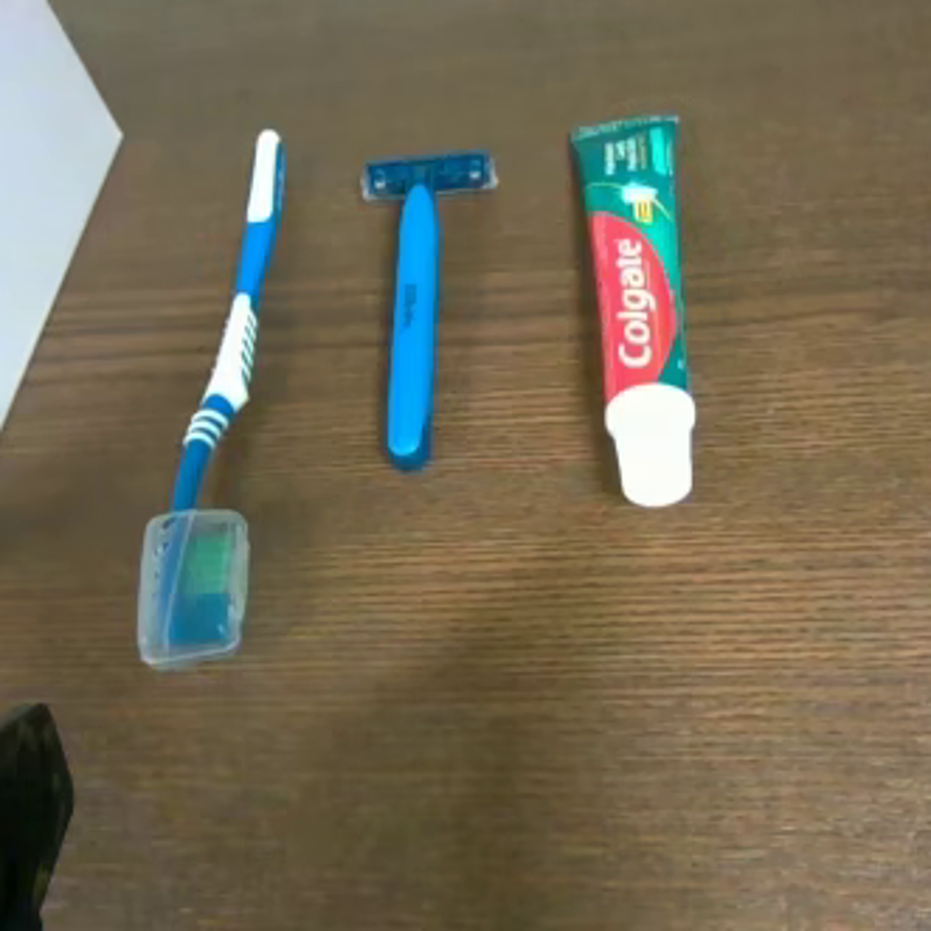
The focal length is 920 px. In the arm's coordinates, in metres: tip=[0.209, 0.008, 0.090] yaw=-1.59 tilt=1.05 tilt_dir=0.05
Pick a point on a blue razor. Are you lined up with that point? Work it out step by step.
Blue razor: at (414, 181)
Going straight down, the gripper lands at: (567, 904)
Gap right in the image: about -0.042 m
Gap up in the image: about 0.211 m
Image right, in the arm's axes = (cos(yaw), sin(yaw)) = (cos(-1.59), sin(-1.59)) = (-0.019, -1.000)
Image up, in the arm's axes = (-sin(yaw), cos(yaw)) = (1.000, -0.019)
Move = gap right * image right + gap up * image up = -0.042 * (-0.019, -1.000) + 0.211 * (1.000, -0.019) = (0.212, 0.038) m
New position = tip + move = (0.209, 0.008) + (0.212, 0.038) = (0.421, 0.046) m
Distance to move = sqrt(0.212^2 + 0.038^2) = 0.215 m
Lined up (within 0.02 m)? 0.215 >= 0.02, so no
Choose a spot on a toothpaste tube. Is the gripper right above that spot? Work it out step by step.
Toothpaste tube: at (620, 147)
Going straight down, the gripper lands at: (567, 904)
Gap right in the image: about 0.025 m
Gap up in the image: about 0.208 m
Image right, in the arm's axes = (cos(yaw), sin(yaw)) = (cos(-1.59), sin(-1.59)) = (-0.019, -1.000)
Image up, in the arm's axes = (-sin(yaw), cos(yaw)) = (1.000, -0.019)
Move = gap right * image right + gap up * image up = 0.025 * (-0.019, -1.000) + 0.208 * (1.000, -0.019) = (0.208, -0.029) m
New position = tip + move = (0.209, 0.008) + (0.208, -0.029) = (0.417, -0.021) m
Distance to move = sqrt(0.208^2 + (-0.029)^2) = 0.210 m
Lined up (within 0.02 m)? 0.210 >= 0.02, so no
